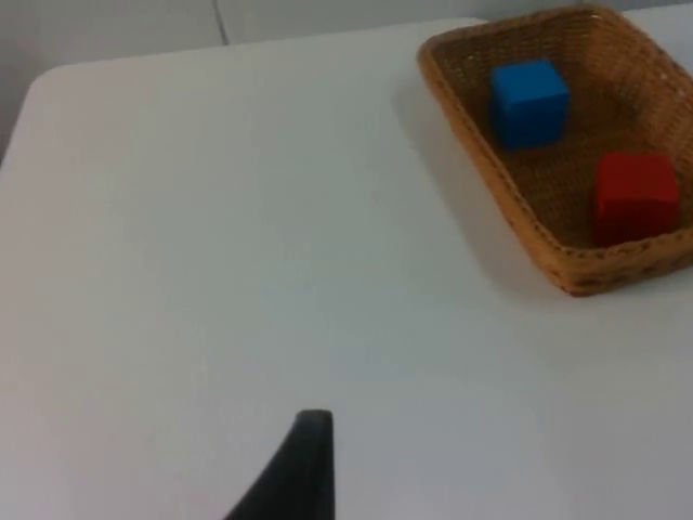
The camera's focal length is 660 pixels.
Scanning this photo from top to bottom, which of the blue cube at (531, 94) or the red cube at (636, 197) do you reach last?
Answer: the red cube
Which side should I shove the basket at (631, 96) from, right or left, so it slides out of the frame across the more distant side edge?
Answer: right
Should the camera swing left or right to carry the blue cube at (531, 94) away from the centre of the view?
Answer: left
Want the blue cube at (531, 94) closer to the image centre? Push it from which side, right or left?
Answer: right
